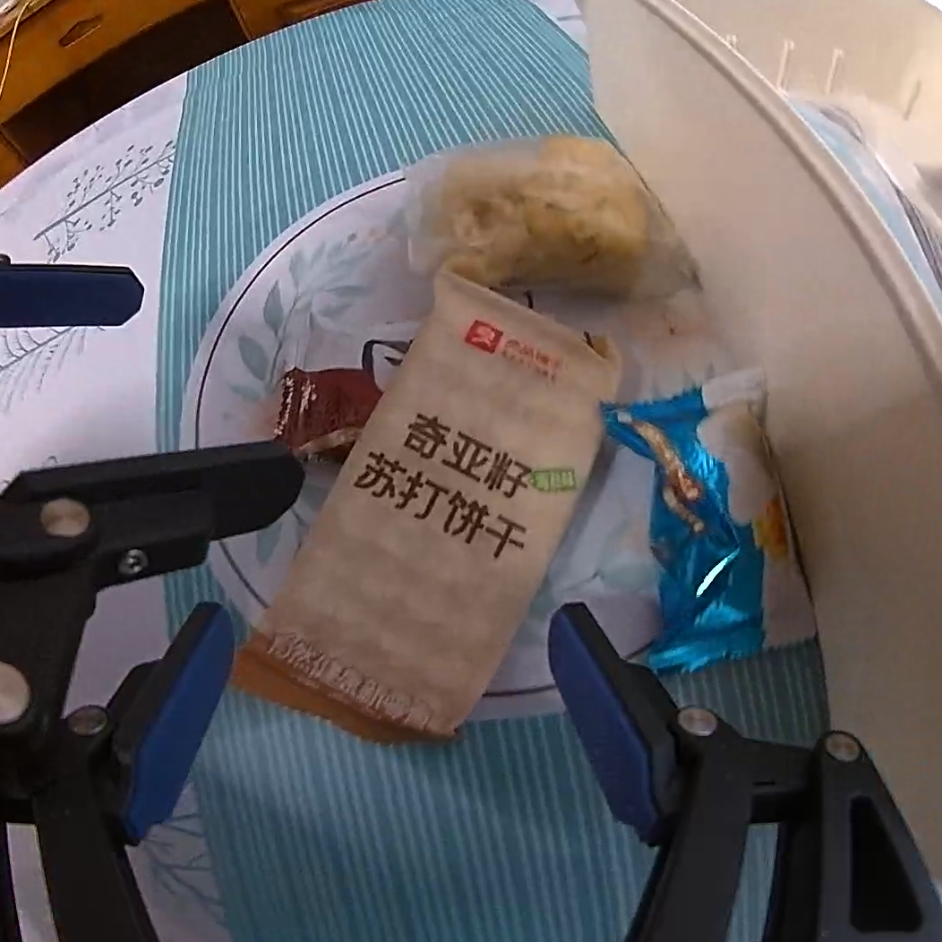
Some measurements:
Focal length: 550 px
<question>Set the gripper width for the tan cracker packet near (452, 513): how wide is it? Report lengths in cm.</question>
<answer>I'd say 6.0 centimetres.</answer>
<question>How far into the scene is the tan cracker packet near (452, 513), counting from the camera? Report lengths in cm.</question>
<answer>Close to 13.8 centimetres.</answer>
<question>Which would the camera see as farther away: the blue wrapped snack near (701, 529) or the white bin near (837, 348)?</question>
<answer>I'd go with the blue wrapped snack.</answer>
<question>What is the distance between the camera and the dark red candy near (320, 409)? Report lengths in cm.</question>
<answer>I'd estimate 16.4 centimetres.</answer>
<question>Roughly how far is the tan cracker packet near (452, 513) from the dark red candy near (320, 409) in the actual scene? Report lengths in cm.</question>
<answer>It comes to 5.4 centimetres.</answer>
